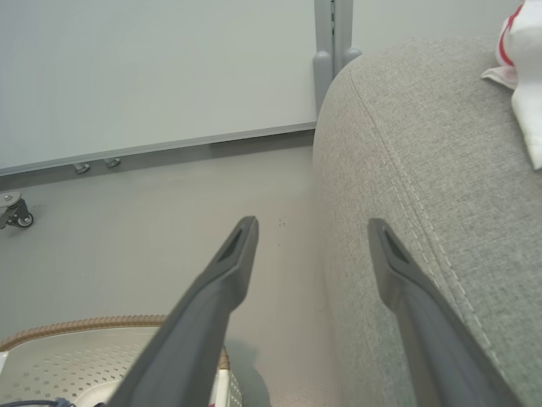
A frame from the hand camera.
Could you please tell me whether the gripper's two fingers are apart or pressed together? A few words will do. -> They are apart
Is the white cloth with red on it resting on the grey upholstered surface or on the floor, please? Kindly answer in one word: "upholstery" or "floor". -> Upholstery
The pale wall panel at column 139, row 74 is how far from the camera? -> 59.7 centimeters
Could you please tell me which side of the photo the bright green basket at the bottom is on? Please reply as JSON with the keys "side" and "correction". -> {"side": "left", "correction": "The basket is not bright green; it is cream or off-white with a brown rim."}
From the camera, how far is pixel column 527, row 42? -> 12.3 centimeters
Which is at less depth: pixel column 302, row 92 or pixel column 289, row 251? -> pixel column 289, row 251
